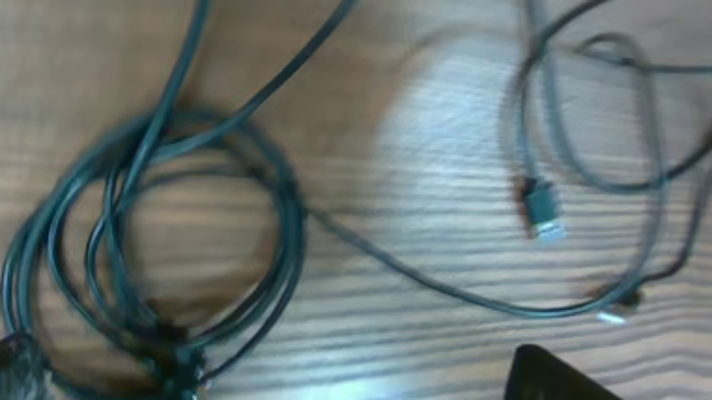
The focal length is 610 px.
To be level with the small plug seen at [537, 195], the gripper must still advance 18.0 cm.
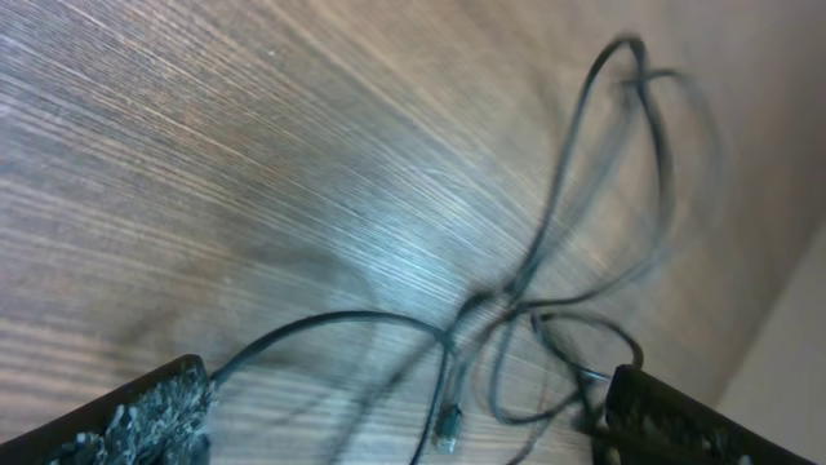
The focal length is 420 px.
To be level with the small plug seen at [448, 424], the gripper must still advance 11.7 cm.
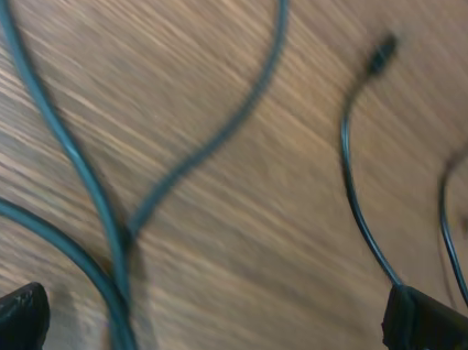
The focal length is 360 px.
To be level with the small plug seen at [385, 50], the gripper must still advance 13.7 cm.
